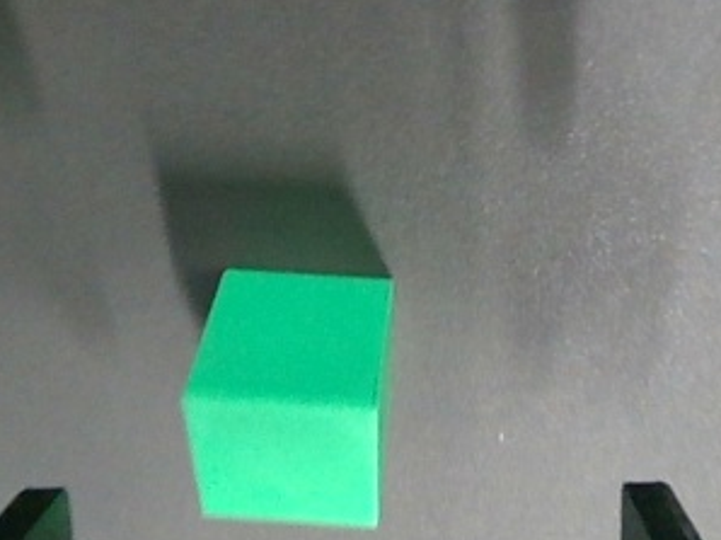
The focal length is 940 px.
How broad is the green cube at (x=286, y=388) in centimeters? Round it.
4 cm
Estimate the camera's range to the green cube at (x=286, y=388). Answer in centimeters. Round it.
17 cm
